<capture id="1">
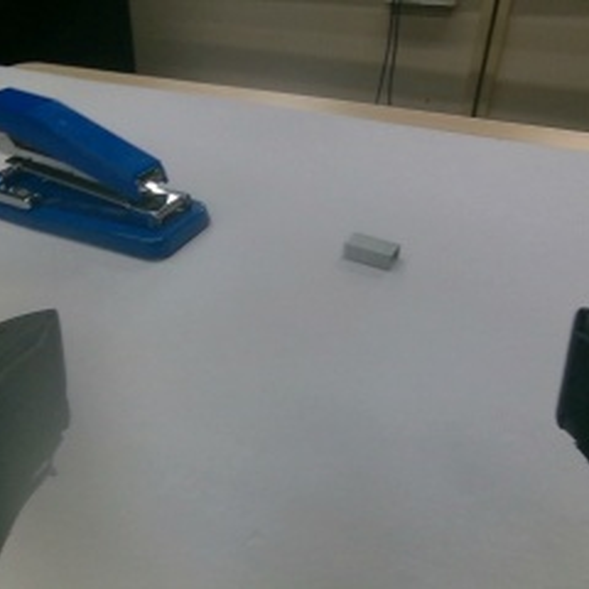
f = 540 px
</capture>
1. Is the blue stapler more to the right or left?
left
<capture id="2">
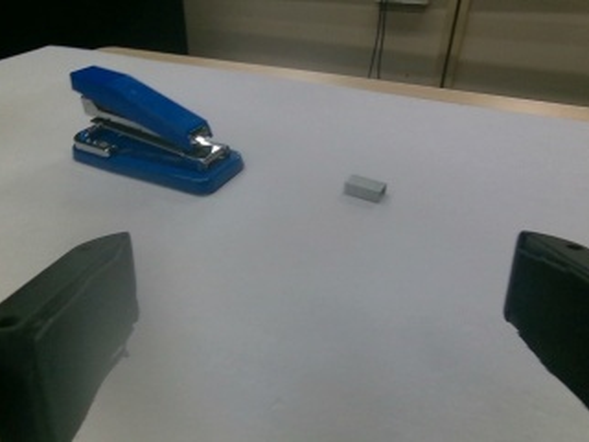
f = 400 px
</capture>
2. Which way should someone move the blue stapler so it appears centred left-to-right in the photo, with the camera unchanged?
right
